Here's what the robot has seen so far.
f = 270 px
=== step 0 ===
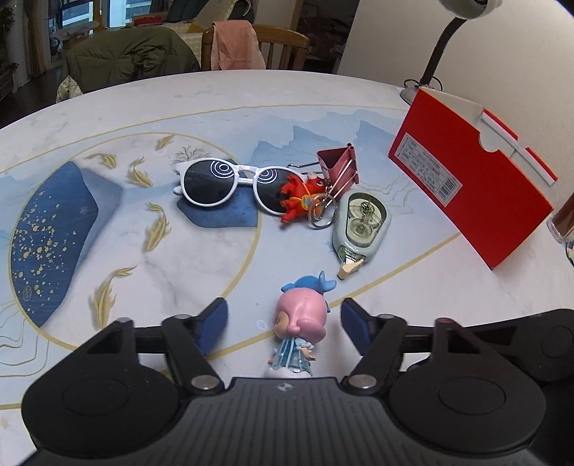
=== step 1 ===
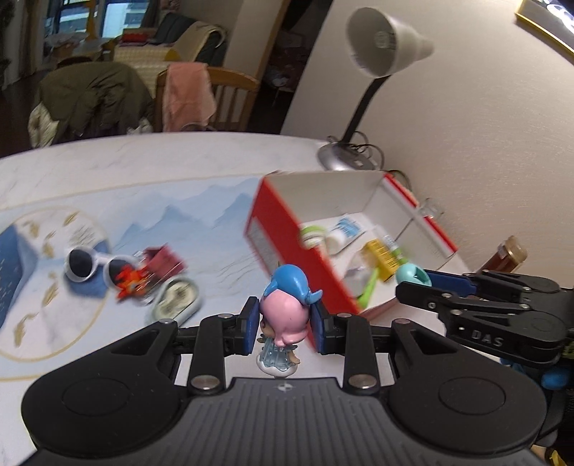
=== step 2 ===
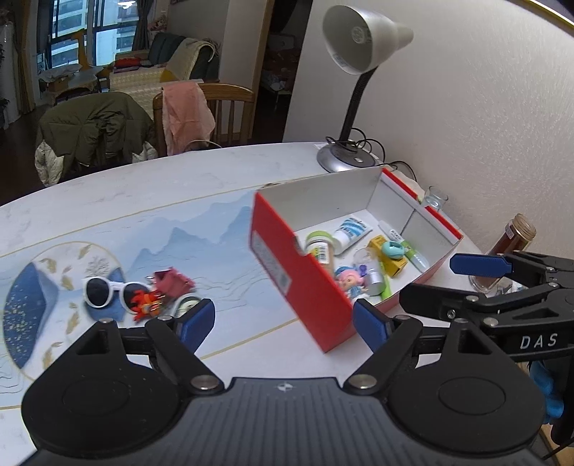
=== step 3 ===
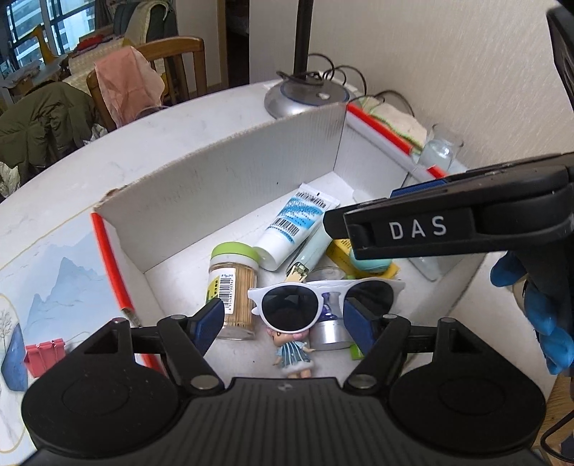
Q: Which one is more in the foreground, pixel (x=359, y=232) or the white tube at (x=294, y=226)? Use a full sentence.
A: Between pixel (x=359, y=232) and the white tube at (x=294, y=226), the one closer to the camera is pixel (x=359, y=232).
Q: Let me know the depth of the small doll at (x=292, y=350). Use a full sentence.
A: By my estimate, the small doll at (x=292, y=350) is 20.6cm from the camera.
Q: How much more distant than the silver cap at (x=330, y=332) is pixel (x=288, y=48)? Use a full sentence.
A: Taking the silver cap at (x=330, y=332) as the reference, pixel (x=288, y=48) is farther away by 49.6cm.
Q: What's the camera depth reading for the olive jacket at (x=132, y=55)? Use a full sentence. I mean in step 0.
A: The olive jacket at (x=132, y=55) appears at a camera distance of 74.5cm.
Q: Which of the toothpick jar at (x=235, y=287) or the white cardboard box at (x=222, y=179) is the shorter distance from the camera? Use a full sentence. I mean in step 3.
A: Of the two, the toothpick jar at (x=235, y=287) and the white cardboard box at (x=222, y=179), the one nearest the camera is the toothpick jar.
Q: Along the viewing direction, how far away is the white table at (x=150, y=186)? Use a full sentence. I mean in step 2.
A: In camera coordinates, the white table at (x=150, y=186) has a depth of 49.7cm.
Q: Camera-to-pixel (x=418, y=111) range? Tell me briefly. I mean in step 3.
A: Pixel (x=418, y=111) is at a depth of 49.2cm.
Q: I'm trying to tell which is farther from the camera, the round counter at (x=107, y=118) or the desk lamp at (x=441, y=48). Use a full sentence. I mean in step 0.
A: Of the round counter at (x=107, y=118) and the desk lamp at (x=441, y=48), the one with the larger depth is the desk lamp.
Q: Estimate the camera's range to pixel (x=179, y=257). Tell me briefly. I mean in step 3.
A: Pixel (x=179, y=257) appears at a camera distance of 27.5cm.
